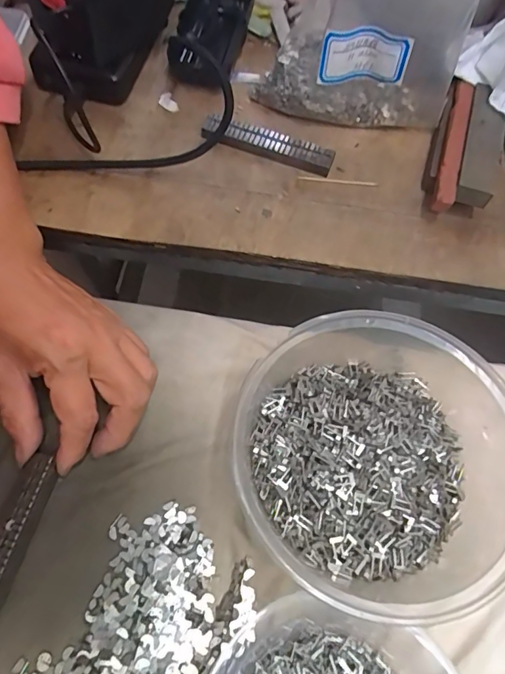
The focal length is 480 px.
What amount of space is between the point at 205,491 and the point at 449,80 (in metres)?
0.34

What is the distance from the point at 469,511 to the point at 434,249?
0.17 meters

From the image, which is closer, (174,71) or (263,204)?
(263,204)

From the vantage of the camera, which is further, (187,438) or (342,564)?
(187,438)

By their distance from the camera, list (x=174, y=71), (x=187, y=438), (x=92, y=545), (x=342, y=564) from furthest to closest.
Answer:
(x=174, y=71) → (x=187, y=438) → (x=92, y=545) → (x=342, y=564)

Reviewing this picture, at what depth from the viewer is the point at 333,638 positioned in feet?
0.80

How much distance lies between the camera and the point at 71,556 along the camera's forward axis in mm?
254

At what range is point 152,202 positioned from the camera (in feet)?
1.06

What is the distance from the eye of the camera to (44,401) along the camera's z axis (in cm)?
27.2

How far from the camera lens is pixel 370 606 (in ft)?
0.65

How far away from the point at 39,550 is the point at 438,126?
38.6cm

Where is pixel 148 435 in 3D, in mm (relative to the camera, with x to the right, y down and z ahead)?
(-62, 58, 285)

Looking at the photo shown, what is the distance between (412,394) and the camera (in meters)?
0.27

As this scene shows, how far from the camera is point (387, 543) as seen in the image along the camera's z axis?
23.7 centimetres

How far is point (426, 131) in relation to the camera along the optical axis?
0.37 m

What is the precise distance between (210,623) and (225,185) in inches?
10.58

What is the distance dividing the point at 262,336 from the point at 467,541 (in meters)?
0.16

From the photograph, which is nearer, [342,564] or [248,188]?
[342,564]

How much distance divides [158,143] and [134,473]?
0.23 metres

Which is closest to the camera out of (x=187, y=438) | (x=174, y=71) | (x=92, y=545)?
(x=92, y=545)

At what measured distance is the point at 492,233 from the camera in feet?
1.10

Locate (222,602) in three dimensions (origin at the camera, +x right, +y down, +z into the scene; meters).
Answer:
(-0.016, 0.139, 0.254)

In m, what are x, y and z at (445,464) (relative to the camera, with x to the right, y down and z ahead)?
(0.103, 0.068, 0.259)
